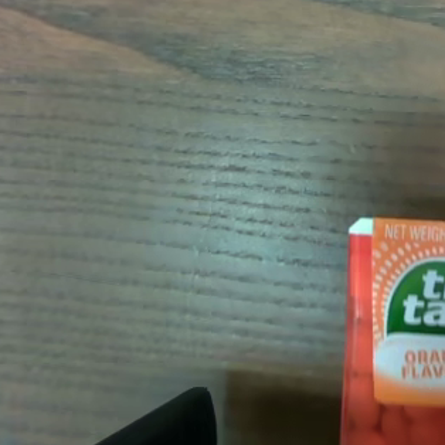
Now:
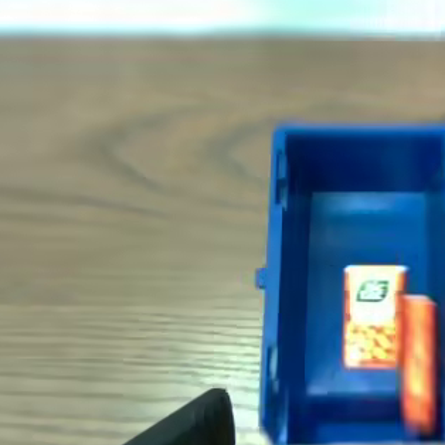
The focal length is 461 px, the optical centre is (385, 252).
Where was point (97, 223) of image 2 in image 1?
out of view
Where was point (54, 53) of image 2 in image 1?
out of view
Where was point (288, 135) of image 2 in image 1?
out of view
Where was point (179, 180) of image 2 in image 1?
out of view
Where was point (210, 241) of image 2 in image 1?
out of view
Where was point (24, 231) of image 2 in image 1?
out of view
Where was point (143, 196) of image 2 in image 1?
out of view
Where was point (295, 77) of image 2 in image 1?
out of view
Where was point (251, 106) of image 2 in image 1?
out of view
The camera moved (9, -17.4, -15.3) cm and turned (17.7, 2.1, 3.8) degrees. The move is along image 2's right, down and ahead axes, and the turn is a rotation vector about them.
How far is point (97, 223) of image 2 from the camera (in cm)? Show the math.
Same point in image 1: out of view, so can't triangulate
Depth by eye ≈ 30.2 cm
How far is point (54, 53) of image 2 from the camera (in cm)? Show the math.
Same point in image 1: out of view, so can't triangulate
Depth by eye ≈ 33.2 cm
